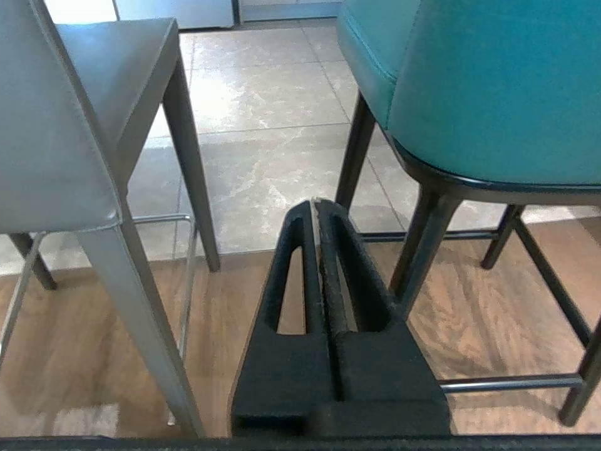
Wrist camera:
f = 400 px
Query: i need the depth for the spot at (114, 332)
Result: 83.2 centimeters
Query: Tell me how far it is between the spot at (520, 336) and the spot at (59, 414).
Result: 91.5 centimeters
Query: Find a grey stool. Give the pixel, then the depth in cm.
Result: (5, 125), 24.5 centimeters
